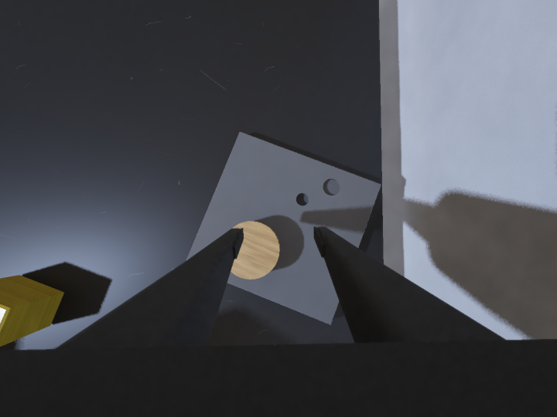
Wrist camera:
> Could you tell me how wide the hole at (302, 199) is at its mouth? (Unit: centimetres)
about 1 cm
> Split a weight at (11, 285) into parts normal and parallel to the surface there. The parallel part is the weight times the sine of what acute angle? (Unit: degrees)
about 90 degrees
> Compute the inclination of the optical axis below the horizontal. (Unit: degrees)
about 85 degrees
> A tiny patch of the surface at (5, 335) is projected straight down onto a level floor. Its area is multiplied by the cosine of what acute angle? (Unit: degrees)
about 90 degrees
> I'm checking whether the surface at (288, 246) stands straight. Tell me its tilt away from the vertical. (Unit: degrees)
about 90 degrees
